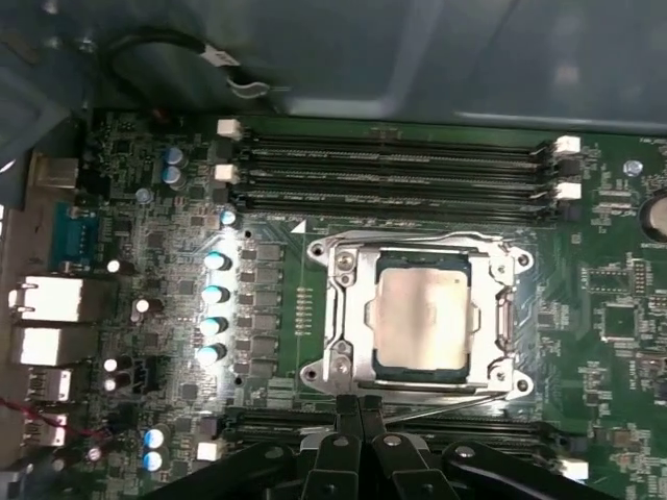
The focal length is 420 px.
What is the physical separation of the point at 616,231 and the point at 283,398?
0.560 feet

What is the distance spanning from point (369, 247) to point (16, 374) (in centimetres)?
15.1

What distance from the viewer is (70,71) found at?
14.3cm

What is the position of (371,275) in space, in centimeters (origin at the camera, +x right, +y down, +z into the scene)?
(1.8, 0.9, 18.1)

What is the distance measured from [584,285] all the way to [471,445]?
119mm

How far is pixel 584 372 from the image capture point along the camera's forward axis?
0.604 ft

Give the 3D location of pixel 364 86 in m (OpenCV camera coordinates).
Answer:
(0.014, -0.072, 0.176)

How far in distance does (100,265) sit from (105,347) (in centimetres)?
3.7

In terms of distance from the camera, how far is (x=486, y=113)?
0.611ft

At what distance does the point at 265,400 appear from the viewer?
18.3 cm

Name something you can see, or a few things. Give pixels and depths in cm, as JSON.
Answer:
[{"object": "cpu cover", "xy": [349, 314], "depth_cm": 18.0}]

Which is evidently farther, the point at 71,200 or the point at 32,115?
the point at 71,200

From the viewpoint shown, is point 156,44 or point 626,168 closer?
point 156,44

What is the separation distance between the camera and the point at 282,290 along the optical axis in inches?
7.35

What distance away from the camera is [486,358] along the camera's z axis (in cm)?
17.8

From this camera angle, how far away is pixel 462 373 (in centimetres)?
17.8

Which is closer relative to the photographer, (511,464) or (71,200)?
(511,464)

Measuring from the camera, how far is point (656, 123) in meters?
0.19
